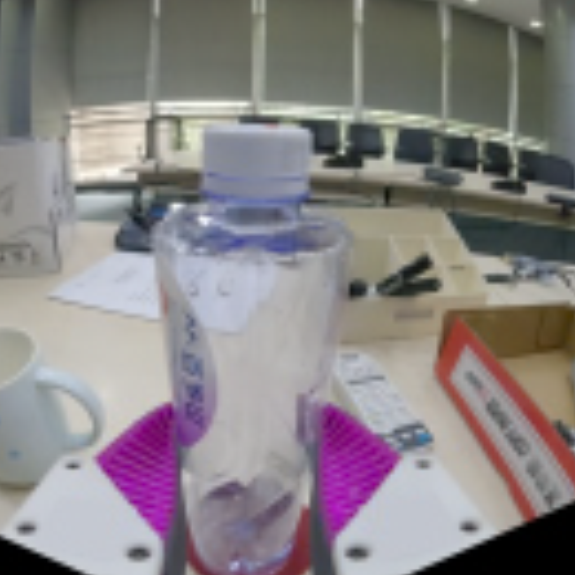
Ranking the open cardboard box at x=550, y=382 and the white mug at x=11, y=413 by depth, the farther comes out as the open cardboard box.
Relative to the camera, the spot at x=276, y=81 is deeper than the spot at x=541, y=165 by 70.9 inches.
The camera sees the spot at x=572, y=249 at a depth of 68.9 inches.
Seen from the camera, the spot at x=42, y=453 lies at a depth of 8.0 inches.
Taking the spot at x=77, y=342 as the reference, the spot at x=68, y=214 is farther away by 10.0 inches.
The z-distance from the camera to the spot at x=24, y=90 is 133.0 inches.
